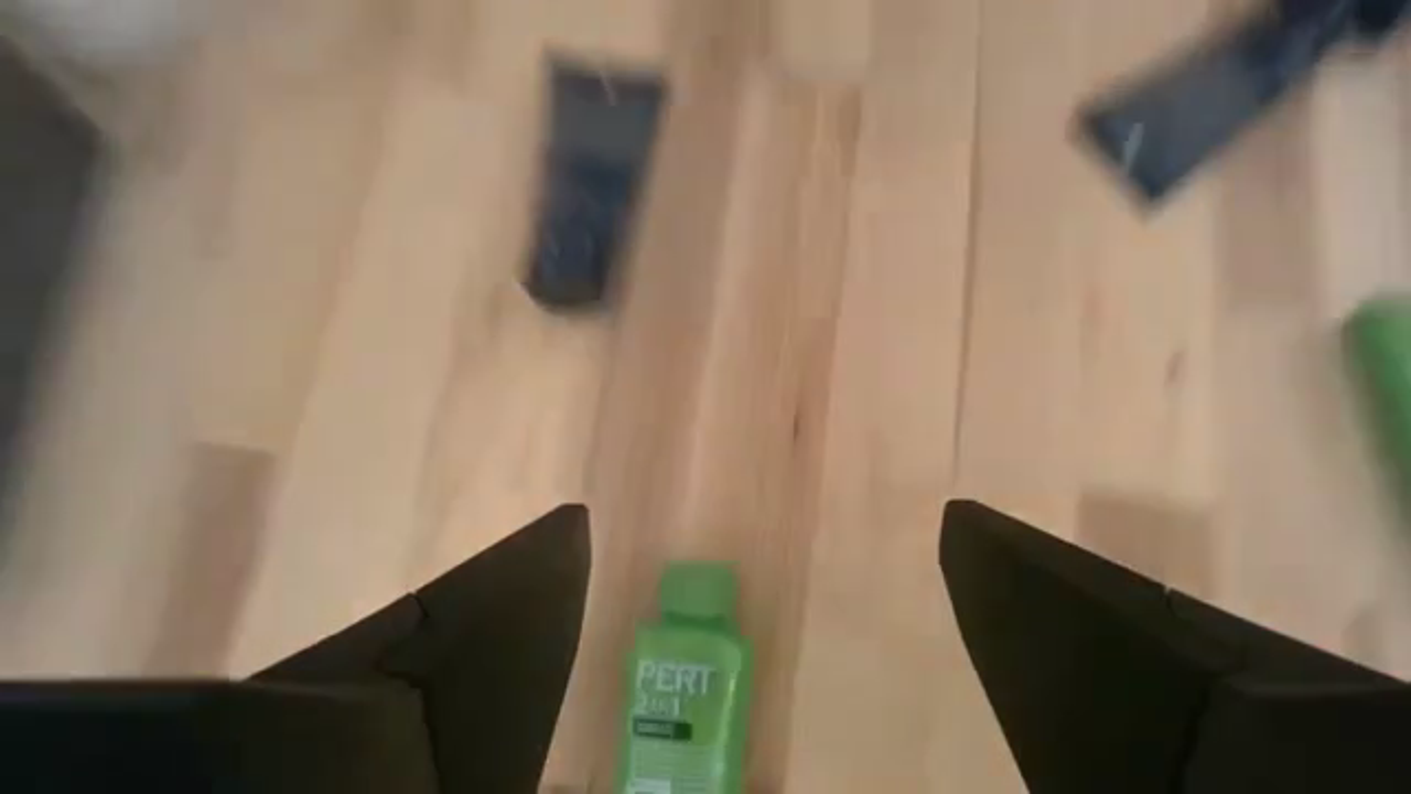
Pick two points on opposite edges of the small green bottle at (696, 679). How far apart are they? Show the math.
Actual size ≈ 3.5 cm
Endpoints: (629, 673), (750, 684)
Apparent size = √((750 − 629)² + (684 − 673)²) = 121 px
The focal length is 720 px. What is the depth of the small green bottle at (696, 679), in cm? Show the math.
Distance = focal length × actual size ÷ apparent size = 720 × 3.5 ÷ 121 = 20.8 cm
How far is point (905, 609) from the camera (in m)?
0.229
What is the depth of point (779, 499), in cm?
23.7
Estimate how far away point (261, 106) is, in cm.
26.8
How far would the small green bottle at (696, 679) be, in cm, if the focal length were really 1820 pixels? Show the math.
Distance = focal length × actual size ÷ apparent size = 1820 × 3.5 ÷ 121 = 52.6 cm
